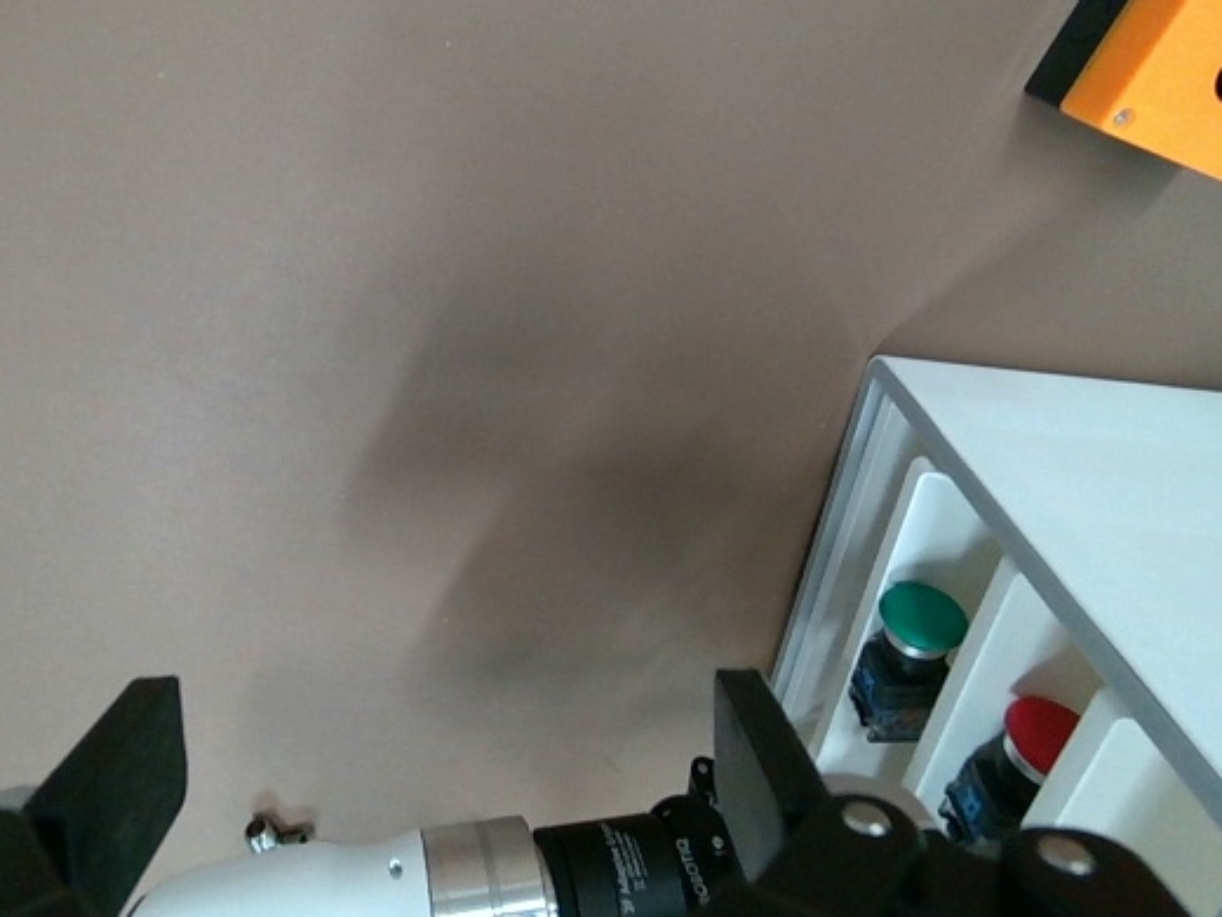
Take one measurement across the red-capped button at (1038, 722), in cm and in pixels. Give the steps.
Physical size ~ 3.0 cm
Endpoints: (1018, 758), (1052, 699)
Size in the image = sqrt((1052 - 1018)**2 + (758 - 699)**2) = 68 px
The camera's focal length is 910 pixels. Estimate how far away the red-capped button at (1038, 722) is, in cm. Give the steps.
Distance from the camera = focal length * physical size / size in the image = 910 * 3.0 / 68 = 40.1 cm
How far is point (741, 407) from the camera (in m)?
0.49
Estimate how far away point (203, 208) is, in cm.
43.5
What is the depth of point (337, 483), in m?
0.51
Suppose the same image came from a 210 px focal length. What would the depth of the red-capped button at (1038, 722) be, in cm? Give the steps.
Distance from the camera = focal length * physical size / size in the image = 210 * 3.0 / 68 = 9.3 cm
